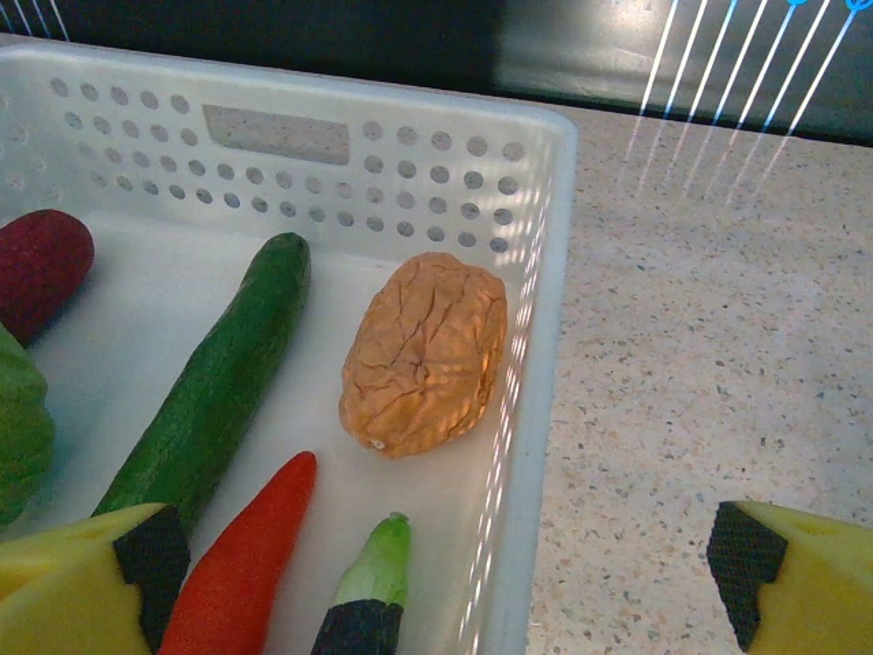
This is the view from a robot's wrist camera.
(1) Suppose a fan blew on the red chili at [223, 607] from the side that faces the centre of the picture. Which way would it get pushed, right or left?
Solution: left
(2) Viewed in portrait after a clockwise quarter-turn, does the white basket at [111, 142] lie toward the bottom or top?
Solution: top
